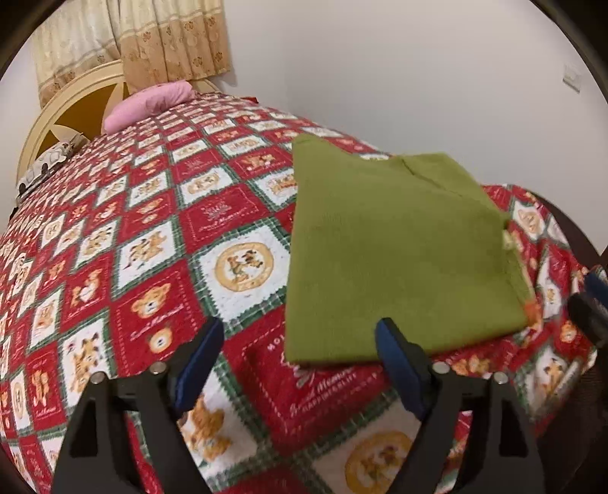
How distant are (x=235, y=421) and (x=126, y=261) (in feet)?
0.671

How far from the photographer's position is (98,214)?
30.3 centimetres

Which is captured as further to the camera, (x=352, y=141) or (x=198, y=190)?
(x=352, y=141)

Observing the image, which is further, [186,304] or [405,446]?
[186,304]

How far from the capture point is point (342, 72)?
3.754 feet

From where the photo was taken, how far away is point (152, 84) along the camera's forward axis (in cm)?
103.8

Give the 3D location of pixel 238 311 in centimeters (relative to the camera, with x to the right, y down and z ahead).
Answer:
(-4.4, 3.8, 16.8)

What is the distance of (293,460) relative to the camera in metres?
0.102

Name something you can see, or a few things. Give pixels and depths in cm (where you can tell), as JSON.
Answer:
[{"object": "folded green knit garment", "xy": [395, 247], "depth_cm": 14.6}, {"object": "red patterned quilt", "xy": [152, 228], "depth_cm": 24.9}, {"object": "pink pillow", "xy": [152, 103], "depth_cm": 84.9}, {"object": "cream headboard", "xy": [65, 114]}, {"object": "white wall", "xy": [418, 76], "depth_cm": 78.5}]

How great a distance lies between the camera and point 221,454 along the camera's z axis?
10.3cm

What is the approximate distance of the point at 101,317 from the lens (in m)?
0.161

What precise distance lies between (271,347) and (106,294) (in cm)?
18.3

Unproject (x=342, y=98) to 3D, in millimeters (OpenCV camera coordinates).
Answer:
(306, -1112, 1306)

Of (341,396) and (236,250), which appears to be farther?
(236,250)

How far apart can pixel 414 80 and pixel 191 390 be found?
1383 mm

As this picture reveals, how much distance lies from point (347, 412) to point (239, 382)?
0.235 ft

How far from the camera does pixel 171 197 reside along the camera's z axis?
30.0cm

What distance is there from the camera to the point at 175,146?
455mm
